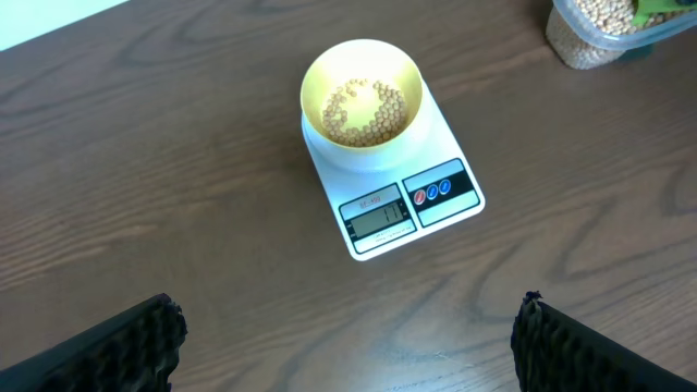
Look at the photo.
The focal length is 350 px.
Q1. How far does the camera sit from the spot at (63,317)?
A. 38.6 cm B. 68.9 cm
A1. A

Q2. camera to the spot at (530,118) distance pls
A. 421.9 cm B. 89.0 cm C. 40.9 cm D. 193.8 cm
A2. C

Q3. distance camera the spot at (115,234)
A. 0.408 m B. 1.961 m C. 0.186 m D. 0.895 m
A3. A

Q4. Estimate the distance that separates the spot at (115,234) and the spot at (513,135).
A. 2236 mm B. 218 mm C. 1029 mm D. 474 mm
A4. D

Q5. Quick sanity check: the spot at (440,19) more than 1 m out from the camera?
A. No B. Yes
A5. A

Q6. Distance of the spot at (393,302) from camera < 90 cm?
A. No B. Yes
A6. B

